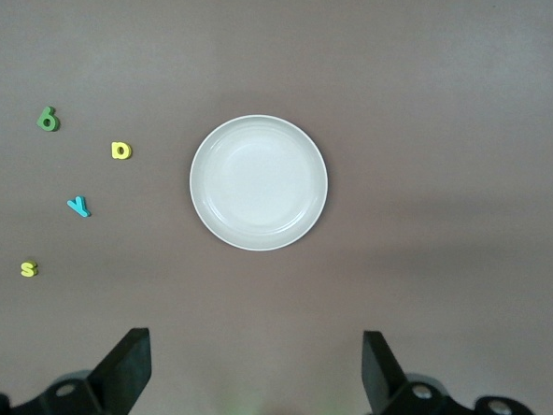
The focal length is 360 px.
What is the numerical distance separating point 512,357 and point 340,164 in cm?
44.8

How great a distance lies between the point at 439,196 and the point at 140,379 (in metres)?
0.506

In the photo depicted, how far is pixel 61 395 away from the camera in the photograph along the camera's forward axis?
0.338ft

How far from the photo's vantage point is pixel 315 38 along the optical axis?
19.48 inches

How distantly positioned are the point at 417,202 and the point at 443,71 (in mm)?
190

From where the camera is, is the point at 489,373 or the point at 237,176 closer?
the point at 237,176

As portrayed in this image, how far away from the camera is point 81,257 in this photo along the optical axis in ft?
1.919

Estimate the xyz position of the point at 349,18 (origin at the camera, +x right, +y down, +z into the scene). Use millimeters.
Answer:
(100, -258, 487)

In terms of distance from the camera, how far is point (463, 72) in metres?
0.498

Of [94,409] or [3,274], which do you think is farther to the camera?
[3,274]

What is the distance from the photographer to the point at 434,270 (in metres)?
0.570

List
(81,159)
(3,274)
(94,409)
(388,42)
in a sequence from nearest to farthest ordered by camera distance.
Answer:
(94,409)
(388,42)
(81,159)
(3,274)

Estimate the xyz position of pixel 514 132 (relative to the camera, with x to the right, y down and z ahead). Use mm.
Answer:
(346, -110, 515)

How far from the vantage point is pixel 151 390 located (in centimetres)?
64.3

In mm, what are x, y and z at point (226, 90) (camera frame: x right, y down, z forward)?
(-71, -167, 515)

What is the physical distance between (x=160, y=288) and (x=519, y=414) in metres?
0.568

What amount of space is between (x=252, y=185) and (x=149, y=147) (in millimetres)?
162

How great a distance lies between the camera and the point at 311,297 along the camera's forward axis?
1.932ft

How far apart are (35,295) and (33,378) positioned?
0.536ft

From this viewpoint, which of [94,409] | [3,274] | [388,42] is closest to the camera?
[94,409]

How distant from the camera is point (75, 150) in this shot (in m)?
0.543

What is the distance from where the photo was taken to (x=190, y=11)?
492mm

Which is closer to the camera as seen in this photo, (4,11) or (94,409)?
(94,409)
